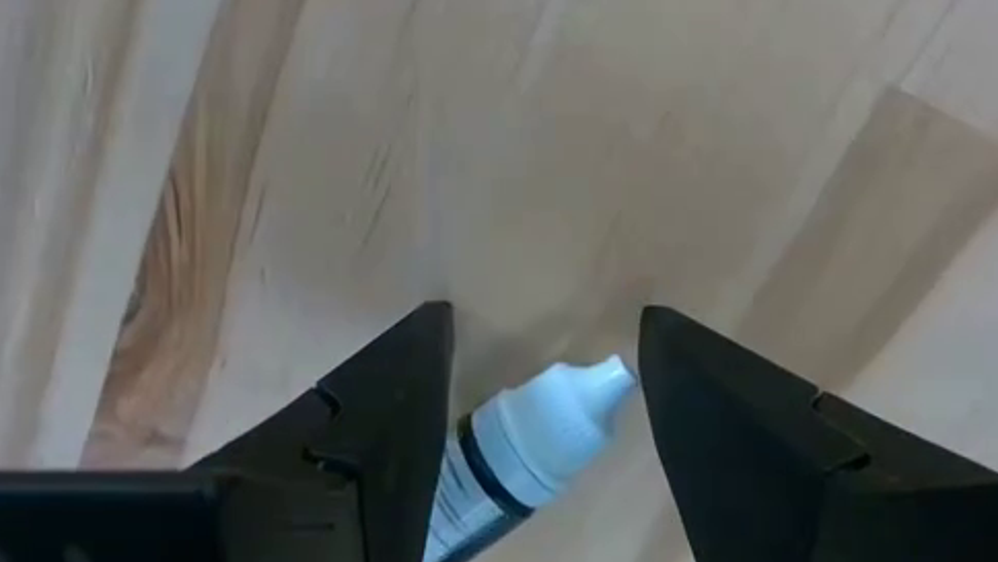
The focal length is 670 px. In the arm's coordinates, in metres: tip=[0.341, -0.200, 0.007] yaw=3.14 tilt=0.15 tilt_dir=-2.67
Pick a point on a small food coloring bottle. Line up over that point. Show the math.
Small food coloring bottle: at (521, 453)
Spot straight below the gripper: (551, 330)
Offset right in the picture ≈ -0.007 m
Offset up in the picture ≈ -0.019 m
Picture right, in the arm's axes = (cos(yaw), sin(yaw)) = (cos(3.14), sin(3.14)) = (-1.000, 0.002)
Picture up, in the arm's axes = (-sin(yaw), cos(yaw)) = (-0.002, -1.000)
Move = offset right × picture right + offset up × picture up = -0.007 × (-1.000, 0.002) + (-0.019) × (-0.002, -1.000) = (0.007, 0.019) m
Target = tip + move = (0.341, -0.200) + (0.007, 0.019) = (0.348, -0.181) m
Distance to move = √(0.007² + 0.019²) = 0.02025 m
Lined up before moving (within 0.02 m)? 0.02025 ≥ 0.02, so no
